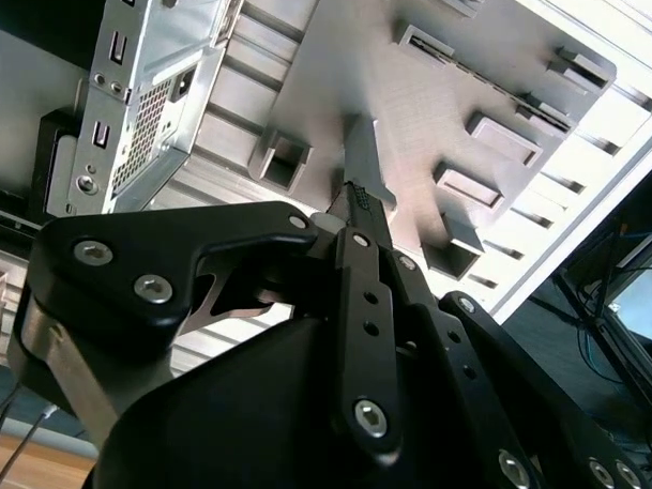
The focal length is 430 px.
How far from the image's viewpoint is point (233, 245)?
0.321 feet

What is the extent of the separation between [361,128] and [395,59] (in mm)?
56

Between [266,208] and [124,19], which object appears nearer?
[266,208]

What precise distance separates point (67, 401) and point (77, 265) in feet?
0.105

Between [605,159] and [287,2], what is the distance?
0.284m

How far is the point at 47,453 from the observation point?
2.653 feet

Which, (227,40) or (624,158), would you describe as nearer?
(227,40)

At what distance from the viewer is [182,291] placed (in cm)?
7.9

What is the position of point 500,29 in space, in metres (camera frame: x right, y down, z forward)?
(0.123, -0.151, 0.293)

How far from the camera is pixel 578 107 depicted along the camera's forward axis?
0.320 m

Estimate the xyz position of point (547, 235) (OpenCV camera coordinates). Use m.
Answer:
(0.205, -0.008, 0.390)

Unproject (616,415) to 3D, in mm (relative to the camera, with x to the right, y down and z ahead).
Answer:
(1220, 720, 1773)

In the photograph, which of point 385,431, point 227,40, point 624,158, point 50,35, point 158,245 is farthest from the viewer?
point 624,158

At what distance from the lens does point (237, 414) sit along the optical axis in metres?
0.065

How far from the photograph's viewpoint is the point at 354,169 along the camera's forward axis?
0.258m

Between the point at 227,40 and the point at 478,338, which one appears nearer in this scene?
the point at 478,338

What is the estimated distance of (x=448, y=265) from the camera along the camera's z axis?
37.6cm

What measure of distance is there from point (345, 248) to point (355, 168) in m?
0.149

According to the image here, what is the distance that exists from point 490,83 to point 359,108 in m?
0.098

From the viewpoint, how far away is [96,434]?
0.071m

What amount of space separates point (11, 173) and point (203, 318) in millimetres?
165

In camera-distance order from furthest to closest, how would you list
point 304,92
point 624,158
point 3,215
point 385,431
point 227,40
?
point 624,158 → point 304,92 → point 227,40 → point 3,215 → point 385,431

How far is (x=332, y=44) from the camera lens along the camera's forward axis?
0.304 meters
